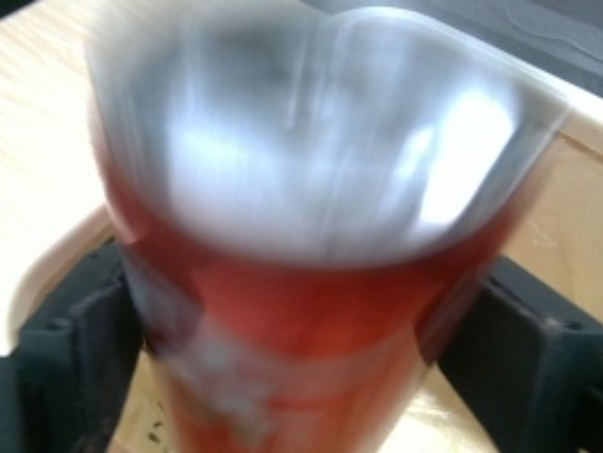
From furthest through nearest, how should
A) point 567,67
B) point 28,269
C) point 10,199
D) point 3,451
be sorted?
point 567,67, point 10,199, point 28,269, point 3,451

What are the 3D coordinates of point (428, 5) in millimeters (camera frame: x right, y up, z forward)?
(383, 677, 1587)

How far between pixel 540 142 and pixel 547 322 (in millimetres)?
101

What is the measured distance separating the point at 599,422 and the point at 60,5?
0.478 m

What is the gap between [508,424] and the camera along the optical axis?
3.08 inches

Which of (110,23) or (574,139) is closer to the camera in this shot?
(574,139)

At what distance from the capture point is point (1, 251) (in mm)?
270

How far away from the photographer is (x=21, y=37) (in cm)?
38.6

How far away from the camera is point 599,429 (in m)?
0.071

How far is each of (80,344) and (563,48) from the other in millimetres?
1701

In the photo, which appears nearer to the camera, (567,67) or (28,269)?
(28,269)

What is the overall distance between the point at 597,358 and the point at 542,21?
5.732 ft

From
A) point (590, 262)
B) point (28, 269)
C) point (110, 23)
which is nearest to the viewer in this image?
point (28, 269)

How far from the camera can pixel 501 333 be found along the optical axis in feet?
0.264

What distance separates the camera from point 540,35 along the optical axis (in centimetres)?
152.6

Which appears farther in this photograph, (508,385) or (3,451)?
(508,385)

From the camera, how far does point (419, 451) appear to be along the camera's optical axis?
225 mm

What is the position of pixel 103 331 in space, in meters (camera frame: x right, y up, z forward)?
(-0.031, -0.016, 0.074)

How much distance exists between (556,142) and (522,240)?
0.042 m

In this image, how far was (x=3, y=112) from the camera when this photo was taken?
1.099 ft

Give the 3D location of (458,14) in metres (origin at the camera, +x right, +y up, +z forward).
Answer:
(0.465, 0.637, 1.568)

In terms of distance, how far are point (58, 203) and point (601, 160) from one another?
0.273 m

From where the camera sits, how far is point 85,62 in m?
0.371
